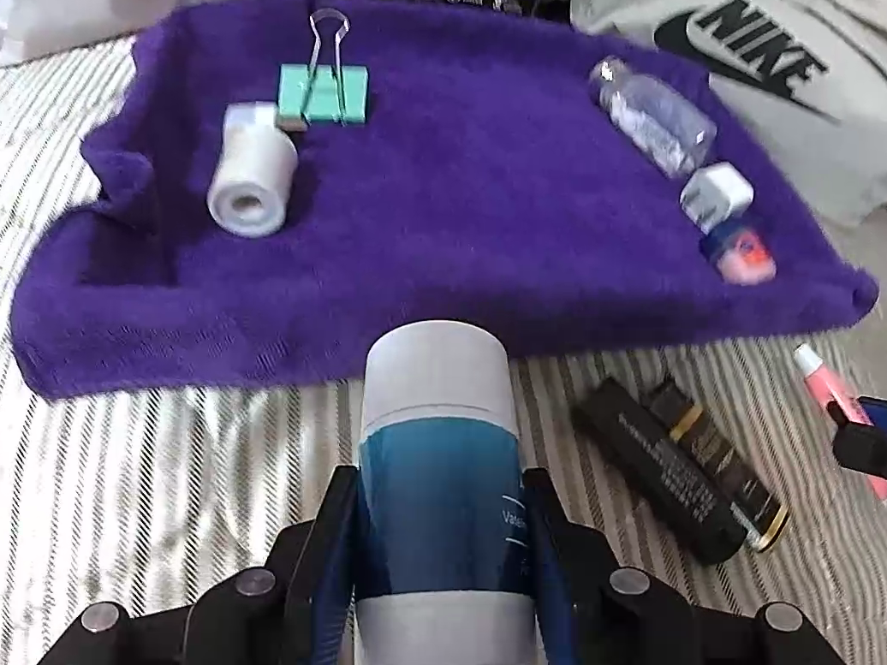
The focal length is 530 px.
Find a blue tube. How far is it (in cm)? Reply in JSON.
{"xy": [440, 491], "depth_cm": 9.4}
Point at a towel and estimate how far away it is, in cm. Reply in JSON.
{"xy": [449, 217], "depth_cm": 20.9}
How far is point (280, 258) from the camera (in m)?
0.181
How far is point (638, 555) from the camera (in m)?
0.155
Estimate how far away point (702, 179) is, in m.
0.236
